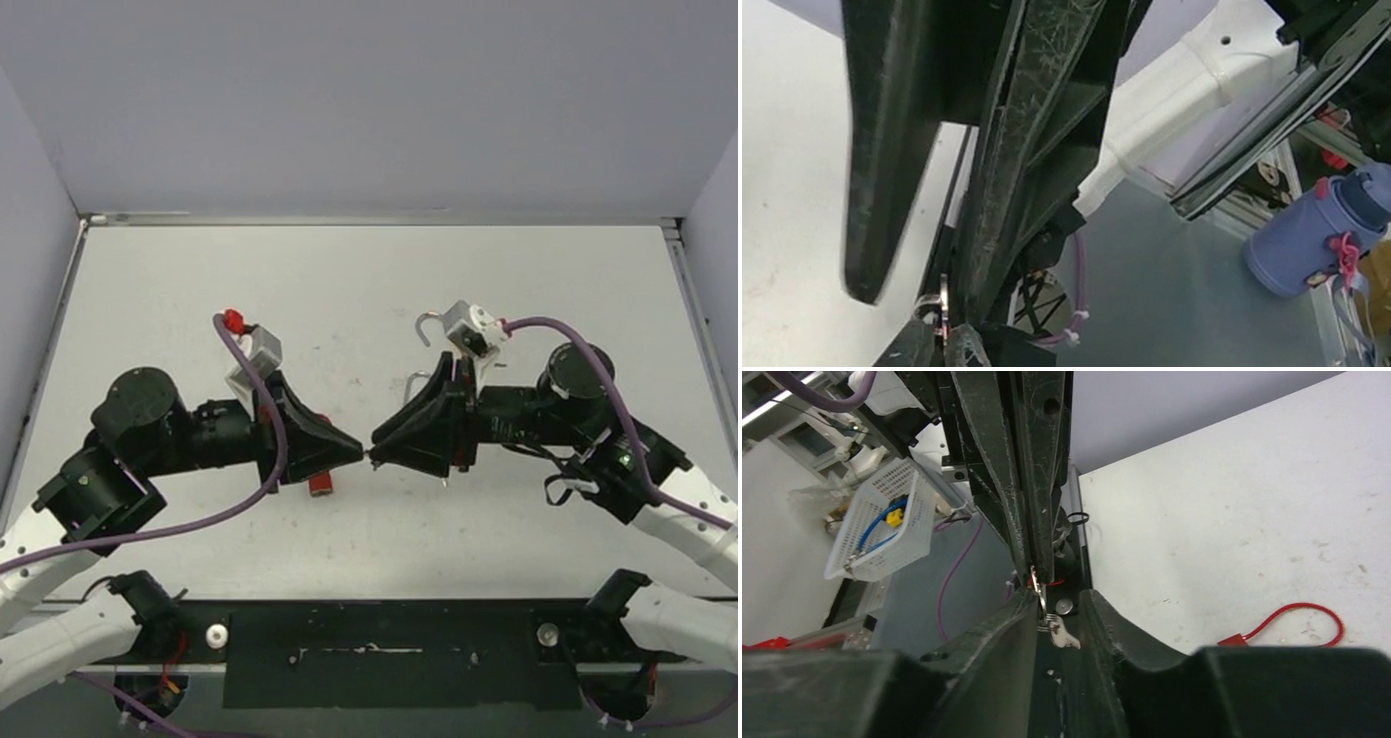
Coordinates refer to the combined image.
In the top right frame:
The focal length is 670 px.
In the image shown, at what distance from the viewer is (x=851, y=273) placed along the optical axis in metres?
0.147

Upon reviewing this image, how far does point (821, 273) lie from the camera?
0.525 metres

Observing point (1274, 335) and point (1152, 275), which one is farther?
point (1274, 335)

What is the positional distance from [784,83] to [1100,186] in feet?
1.136

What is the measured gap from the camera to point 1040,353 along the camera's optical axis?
593mm

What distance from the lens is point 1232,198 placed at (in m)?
0.983

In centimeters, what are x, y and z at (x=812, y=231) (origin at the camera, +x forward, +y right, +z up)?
(54.7, -21.9, -4.0)

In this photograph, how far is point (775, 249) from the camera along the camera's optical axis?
0.517 meters

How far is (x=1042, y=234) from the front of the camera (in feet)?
1.690

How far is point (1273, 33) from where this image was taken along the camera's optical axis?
50.3cm

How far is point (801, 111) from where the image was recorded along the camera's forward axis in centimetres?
63.3

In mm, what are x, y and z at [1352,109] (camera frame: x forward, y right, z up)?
(1434, 558, 139)

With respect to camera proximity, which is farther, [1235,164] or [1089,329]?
[1235,164]

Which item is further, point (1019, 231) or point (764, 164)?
point (764, 164)

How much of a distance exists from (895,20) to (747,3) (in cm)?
63.7

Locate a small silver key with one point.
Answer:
(945, 320)

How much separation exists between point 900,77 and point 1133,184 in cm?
72.7
